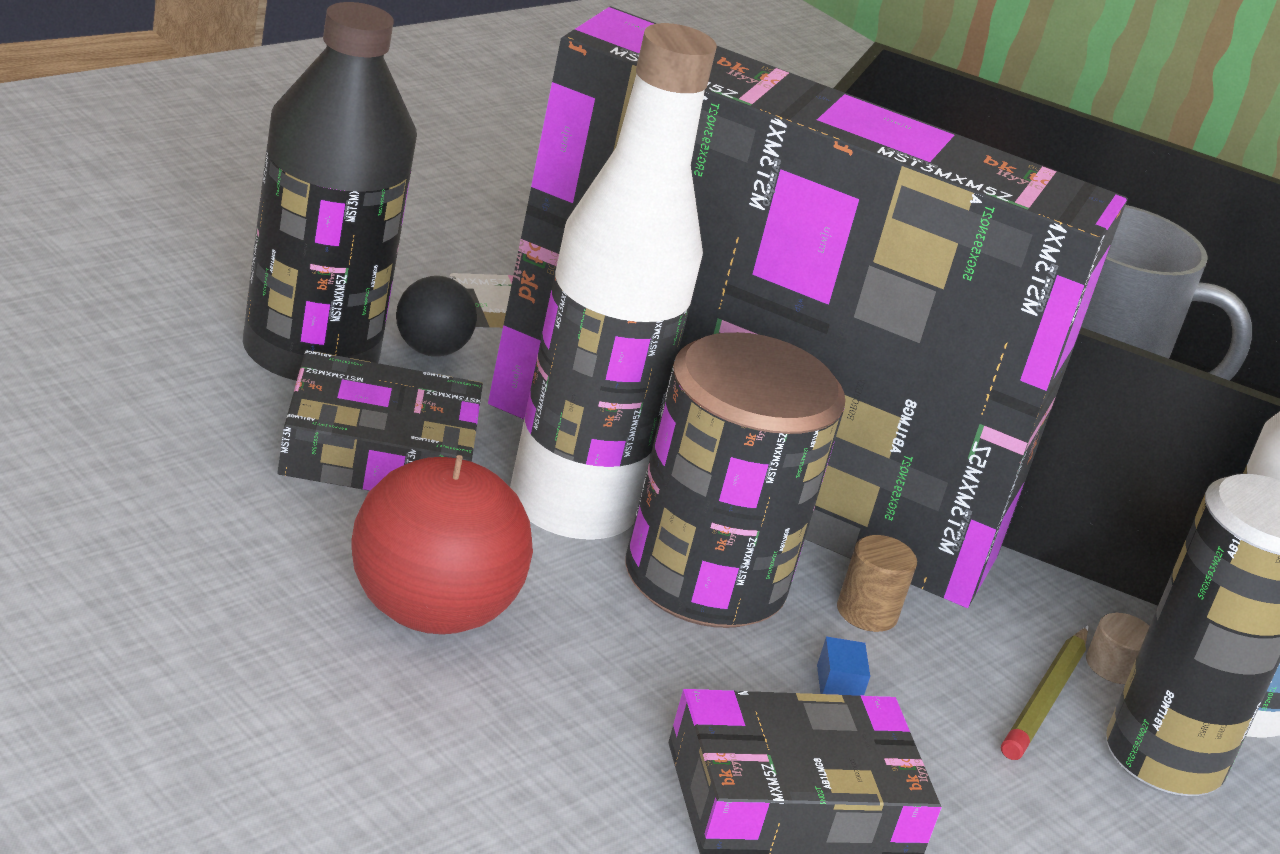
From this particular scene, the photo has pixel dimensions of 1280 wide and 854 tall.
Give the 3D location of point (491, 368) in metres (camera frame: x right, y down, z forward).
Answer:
(-0.074, -0.029, 1.091)

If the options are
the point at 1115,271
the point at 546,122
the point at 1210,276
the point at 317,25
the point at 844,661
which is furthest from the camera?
the point at 317,25

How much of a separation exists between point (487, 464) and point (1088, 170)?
0.410m

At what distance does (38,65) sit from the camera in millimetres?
2116

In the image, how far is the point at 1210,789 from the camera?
91.6 cm

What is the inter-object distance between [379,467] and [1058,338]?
30.2 cm

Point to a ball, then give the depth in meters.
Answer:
(436, 316), 1.064 meters

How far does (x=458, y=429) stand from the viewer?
98.9 cm

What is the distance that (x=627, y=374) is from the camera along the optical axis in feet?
3.082

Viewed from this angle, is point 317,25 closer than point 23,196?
No

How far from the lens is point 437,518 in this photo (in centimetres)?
86.8

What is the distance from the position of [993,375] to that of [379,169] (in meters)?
0.290

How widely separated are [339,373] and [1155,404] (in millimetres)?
371

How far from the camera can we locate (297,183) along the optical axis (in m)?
0.993

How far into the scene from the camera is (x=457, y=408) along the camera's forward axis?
100.4 cm

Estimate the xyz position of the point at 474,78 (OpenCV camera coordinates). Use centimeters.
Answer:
(-10.4, -21.9, 137.7)

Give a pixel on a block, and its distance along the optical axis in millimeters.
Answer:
[843, 667], 919 millimeters

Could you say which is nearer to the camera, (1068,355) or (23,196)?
(1068,355)

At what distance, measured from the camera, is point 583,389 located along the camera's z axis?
0.944 meters
